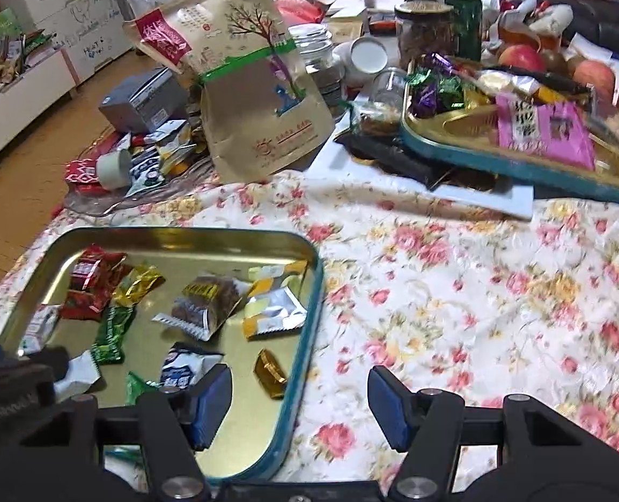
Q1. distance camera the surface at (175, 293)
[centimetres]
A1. 34.4 cm

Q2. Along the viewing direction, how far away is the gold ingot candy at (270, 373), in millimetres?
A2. 261 mm

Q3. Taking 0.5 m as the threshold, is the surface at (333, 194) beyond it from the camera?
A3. no

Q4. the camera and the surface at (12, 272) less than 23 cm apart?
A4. no

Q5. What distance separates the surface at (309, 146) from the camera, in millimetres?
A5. 431 mm

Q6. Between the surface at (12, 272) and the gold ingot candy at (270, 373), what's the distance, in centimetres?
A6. 35.8 cm

